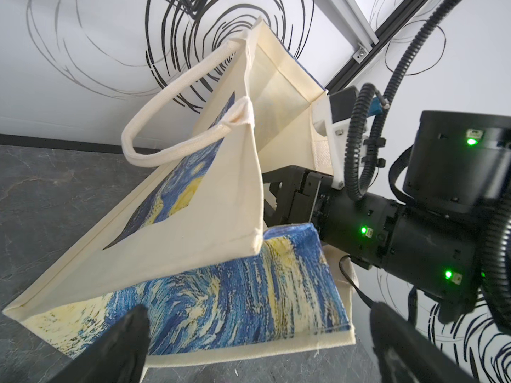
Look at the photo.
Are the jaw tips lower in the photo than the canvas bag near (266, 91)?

yes

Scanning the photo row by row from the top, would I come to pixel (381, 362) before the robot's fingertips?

no

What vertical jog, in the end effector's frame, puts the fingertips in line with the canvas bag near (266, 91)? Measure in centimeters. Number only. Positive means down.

-2.1

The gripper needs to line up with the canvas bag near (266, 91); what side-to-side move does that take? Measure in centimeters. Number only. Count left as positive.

-1.4

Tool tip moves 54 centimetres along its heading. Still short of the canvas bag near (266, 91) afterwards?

no

